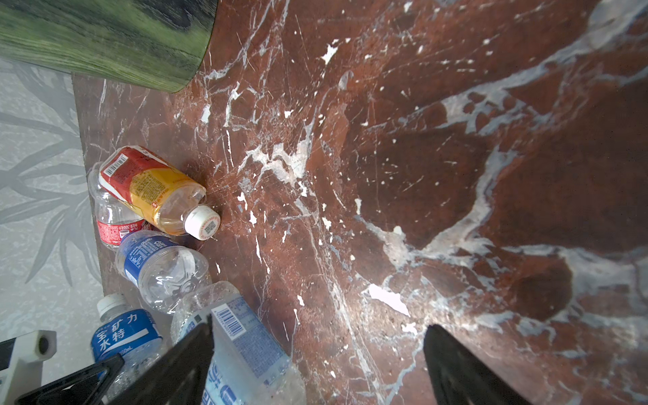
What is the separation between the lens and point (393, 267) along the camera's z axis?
0.468ft

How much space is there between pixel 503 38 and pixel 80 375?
0.434 meters

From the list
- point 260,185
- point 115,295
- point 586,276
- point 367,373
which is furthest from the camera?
point 115,295

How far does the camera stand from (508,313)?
112mm

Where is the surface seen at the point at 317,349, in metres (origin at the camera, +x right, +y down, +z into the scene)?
(0.001, 0.109, 0.183)

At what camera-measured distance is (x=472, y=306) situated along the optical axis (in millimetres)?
120

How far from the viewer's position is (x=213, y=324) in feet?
0.620

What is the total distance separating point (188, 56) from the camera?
0.769ft

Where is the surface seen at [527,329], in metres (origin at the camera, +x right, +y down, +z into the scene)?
(0.100, 0.056, 0.108)

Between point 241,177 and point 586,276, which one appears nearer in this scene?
point 586,276

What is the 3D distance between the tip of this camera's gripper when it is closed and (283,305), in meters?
0.116

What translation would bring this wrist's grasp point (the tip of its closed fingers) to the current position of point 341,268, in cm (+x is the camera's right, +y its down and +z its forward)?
(1.9, -0.7, 7.0)

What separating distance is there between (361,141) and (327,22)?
8.2 cm

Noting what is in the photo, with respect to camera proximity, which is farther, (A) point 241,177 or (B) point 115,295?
(B) point 115,295

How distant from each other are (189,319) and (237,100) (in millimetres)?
186

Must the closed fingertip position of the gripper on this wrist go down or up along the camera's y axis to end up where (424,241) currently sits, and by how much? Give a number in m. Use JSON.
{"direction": "up", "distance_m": 0.030}

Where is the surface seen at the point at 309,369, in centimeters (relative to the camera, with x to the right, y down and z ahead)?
(-0.5, 12.8, 18.9)

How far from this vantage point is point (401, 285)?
14.0 cm

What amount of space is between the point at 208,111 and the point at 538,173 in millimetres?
270

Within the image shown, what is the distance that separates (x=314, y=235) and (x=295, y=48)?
13.4 cm

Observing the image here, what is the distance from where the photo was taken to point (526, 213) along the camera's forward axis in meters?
0.105

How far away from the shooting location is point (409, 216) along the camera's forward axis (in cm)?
13.5

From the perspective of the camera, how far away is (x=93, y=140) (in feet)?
1.661

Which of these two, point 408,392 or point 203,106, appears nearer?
point 408,392

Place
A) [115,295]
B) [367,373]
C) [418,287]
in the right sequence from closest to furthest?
[418,287] < [367,373] < [115,295]

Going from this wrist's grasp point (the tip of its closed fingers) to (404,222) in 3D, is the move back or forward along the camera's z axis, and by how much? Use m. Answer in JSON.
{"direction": "forward", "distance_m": 0.043}

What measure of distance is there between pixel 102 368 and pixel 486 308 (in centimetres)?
35.9
